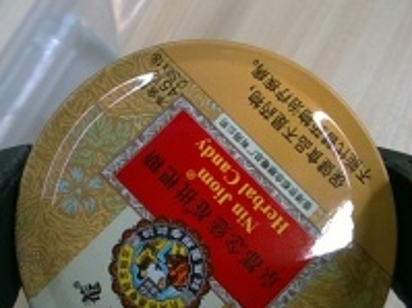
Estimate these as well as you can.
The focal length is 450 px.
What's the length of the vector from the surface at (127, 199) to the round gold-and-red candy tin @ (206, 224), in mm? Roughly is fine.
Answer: 14 mm.
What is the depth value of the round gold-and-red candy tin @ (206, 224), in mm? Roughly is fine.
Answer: 79 mm.
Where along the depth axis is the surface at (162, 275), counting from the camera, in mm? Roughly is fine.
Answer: 78 mm.
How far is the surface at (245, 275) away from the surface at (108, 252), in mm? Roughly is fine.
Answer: 24 mm.
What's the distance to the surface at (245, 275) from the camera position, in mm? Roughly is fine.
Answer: 79 mm.
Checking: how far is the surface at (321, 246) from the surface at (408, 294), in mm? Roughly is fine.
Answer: 21 mm.
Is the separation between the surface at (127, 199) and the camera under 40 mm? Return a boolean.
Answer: False
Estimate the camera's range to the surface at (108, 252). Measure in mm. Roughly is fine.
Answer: 77 mm.
